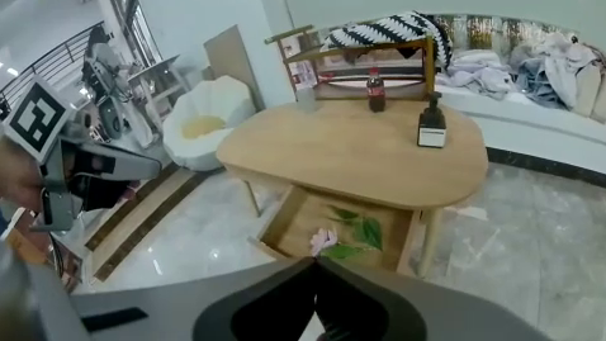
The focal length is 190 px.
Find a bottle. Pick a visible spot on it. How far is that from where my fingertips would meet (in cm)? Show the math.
Where the fingertips would meet: at (306, 254), depth: about 10.7 cm
Bottle: at (377, 98), depth: about 63.3 cm
Ahead = object depth - fingertip depth = 63.3 - 10.7 = 52.6 cm
Right of the fingertips: about 21.2 cm
Down from the fingertips: about -28.6 cm
Total distance = sqrt(ahead^2 + right^2 + down^2) = sqrt(52.6^2 + 21.2^2 + (-28.6)^2) = 63.5 cm
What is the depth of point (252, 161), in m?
0.623
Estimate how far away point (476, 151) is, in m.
0.406
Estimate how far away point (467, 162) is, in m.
0.388
